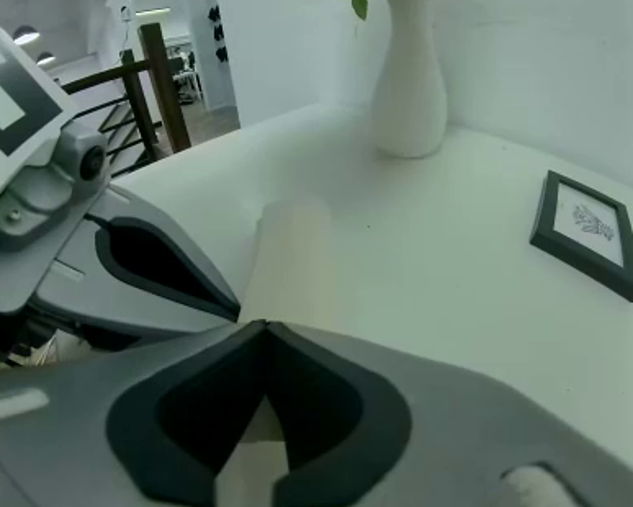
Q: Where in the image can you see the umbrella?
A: Umbrella not found
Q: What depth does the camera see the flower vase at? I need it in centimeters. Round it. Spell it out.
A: Twenty-five centimetres
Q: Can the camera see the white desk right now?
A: Yes
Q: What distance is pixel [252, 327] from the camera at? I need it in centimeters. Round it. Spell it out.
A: Eleven centimetres
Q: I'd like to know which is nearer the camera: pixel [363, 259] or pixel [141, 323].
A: Pixel [141, 323]
